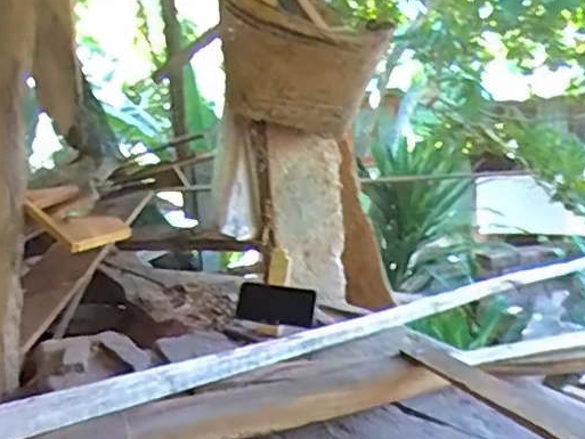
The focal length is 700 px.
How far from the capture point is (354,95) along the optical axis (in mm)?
1328

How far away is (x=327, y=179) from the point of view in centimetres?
151.4

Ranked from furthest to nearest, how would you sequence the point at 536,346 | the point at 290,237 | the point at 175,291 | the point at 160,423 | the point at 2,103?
the point at 175,291 > the point at 290,237 > the point at 2,103 > the point at 536,346 > the point at 160,423

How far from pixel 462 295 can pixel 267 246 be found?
1.410 feet

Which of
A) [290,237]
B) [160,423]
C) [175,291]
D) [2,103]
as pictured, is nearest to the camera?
[160,423]

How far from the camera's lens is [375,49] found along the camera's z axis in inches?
50.10

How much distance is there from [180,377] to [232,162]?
58.7 centimetres

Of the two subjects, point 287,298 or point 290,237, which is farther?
point 290,237

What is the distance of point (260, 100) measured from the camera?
4.441 feet

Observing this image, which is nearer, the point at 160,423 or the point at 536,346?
the point at 160,423

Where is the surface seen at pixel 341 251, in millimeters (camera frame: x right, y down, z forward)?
(111, 72, 1584)

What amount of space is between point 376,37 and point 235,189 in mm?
437

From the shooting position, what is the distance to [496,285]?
1577 mm

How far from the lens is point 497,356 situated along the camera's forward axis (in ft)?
3.443

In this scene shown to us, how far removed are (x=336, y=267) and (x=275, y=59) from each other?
0.490 metres

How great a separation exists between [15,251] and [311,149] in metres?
0.623

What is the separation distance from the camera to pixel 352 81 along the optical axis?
129.2 cm

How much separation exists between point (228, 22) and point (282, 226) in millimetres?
439

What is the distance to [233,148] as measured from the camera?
1.469 meters

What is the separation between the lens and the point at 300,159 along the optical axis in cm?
149.7

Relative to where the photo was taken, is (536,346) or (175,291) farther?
(175,291)

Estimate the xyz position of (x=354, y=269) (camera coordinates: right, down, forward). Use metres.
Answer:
(0.151, 0.123, 1.710)

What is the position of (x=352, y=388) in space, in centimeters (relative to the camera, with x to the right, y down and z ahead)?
(7.8, 21.8, 90.4)
